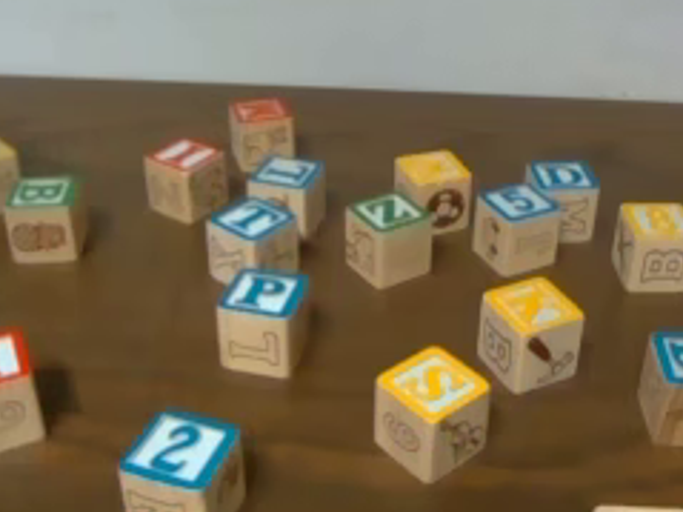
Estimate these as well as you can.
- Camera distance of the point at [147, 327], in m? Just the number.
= 0.398
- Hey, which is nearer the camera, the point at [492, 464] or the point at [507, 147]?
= point at [492, 464]
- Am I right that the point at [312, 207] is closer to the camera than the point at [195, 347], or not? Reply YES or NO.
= NO.
